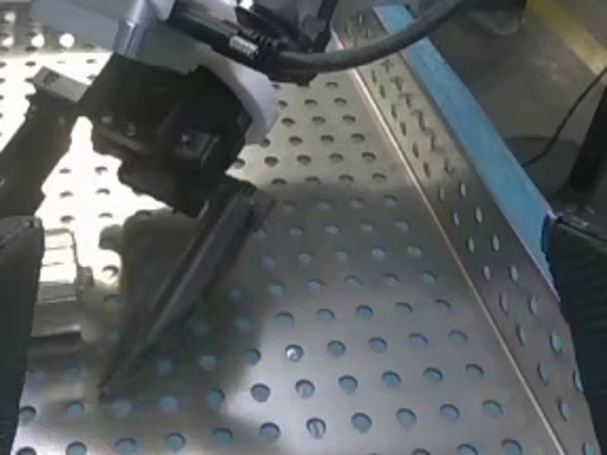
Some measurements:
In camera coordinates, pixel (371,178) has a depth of 13.8in.
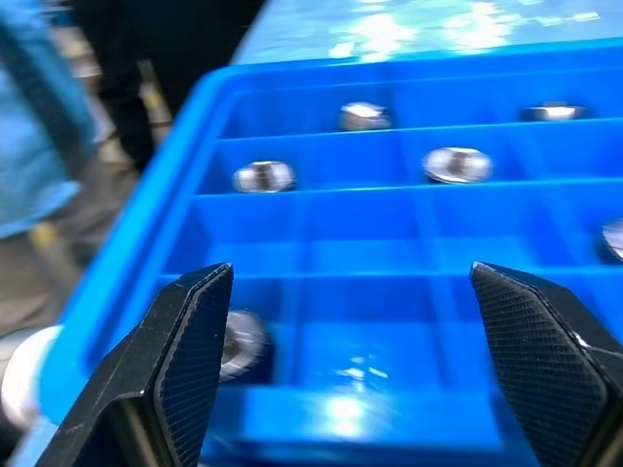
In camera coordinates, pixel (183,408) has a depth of 2.6in.
